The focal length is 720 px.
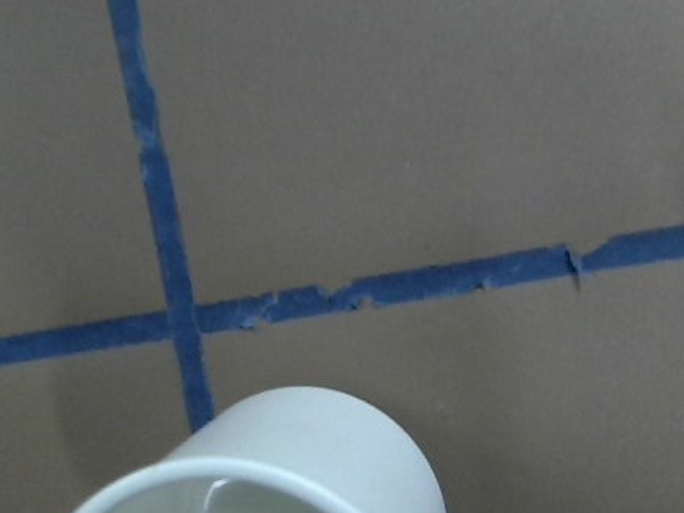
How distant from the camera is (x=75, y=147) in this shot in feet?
0.793

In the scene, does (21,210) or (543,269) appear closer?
(543,269)

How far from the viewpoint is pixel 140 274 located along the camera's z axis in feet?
0.790

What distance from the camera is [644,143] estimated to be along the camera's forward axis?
0.213 meters

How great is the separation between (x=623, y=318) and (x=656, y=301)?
11 mm

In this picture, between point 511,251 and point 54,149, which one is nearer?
point 511,251

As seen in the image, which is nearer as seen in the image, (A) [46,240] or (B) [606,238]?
(B) [606,238]

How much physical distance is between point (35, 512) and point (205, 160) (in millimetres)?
135

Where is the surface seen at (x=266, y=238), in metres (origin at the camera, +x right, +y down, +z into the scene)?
(-0.024, -0.006, 0.234)

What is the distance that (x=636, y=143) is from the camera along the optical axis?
21.4 centimetres

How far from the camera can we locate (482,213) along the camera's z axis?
222 millimetres

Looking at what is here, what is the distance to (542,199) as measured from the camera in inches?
8.63

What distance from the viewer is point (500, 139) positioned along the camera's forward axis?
0.220 metres

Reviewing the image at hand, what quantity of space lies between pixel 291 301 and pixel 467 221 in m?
0.061

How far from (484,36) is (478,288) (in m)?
0.077

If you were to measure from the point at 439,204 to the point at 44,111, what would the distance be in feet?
0.442

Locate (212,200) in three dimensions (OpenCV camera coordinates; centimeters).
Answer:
(-4.2, -1.8, 23.6)

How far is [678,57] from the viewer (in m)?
0.210

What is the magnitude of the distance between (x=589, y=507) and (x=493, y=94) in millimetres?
130

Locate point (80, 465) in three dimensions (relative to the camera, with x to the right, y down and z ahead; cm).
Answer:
(-8.9, 7.1, 24.9)

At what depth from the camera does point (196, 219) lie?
23.8cm
